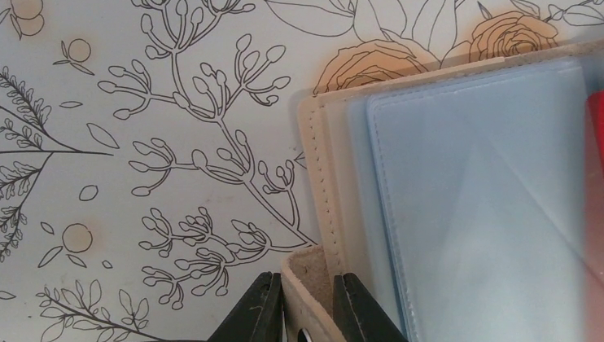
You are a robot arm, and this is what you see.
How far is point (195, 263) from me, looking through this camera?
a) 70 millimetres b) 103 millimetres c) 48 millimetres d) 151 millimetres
b) 103 millimetres
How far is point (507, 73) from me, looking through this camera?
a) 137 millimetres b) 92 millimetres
b) 92 millimetres
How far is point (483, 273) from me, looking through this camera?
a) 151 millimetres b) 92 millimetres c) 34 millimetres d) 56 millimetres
b) 92 millimetres
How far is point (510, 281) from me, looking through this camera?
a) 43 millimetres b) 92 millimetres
b) 92 millimetres
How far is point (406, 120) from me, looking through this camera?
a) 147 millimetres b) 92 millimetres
b) 92 millimetres
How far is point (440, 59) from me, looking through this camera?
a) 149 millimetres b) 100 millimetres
b) 100 millimetres
